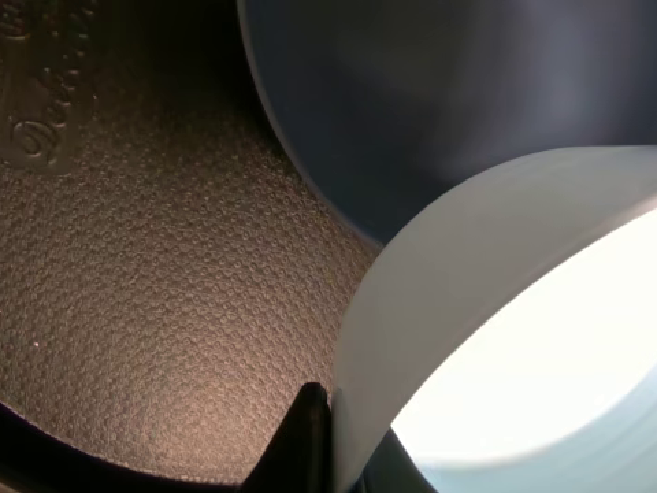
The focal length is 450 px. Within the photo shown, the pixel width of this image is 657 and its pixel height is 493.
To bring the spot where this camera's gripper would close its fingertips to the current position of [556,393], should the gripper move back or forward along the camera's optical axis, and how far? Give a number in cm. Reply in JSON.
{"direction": "forward", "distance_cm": 2.5}

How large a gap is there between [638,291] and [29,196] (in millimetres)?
201

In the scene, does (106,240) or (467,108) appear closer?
(106,240)

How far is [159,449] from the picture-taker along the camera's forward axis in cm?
20.3

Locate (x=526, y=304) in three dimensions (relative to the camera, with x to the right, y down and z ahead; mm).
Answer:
(50, 15, 112)

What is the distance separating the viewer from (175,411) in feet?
0.662

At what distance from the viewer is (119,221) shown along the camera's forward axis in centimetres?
17.9

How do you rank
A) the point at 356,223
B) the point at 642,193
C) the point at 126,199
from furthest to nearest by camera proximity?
the point at 126,199, the point at 356,223, the point at 642,193

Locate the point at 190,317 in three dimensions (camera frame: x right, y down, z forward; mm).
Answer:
(-60, 31, 196)

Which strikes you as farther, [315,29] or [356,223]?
[315,29]

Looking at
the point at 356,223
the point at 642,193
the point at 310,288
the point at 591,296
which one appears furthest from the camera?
the point at 310,288

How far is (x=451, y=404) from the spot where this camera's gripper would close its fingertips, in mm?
39

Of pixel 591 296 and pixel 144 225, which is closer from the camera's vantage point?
pixel 591 296

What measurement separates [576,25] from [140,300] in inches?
9.39

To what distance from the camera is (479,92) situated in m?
0.209

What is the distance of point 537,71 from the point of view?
8.43 inches

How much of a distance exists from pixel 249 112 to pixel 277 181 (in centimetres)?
3.0

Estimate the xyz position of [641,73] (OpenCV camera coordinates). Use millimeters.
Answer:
(145, -80, 202)

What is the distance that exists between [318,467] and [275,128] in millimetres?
102

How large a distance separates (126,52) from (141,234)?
0.230ft

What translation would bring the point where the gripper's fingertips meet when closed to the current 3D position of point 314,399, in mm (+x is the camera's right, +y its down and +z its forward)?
(-3, -5, -11)

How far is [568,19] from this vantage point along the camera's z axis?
0.691 ft

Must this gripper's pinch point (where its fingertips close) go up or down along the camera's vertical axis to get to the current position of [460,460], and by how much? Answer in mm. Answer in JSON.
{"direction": "down", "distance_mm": 25}

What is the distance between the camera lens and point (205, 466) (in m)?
0.211

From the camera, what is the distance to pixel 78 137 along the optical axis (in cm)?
16.9

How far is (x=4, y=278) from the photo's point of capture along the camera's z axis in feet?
0.561

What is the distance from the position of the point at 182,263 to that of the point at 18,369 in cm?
7.6
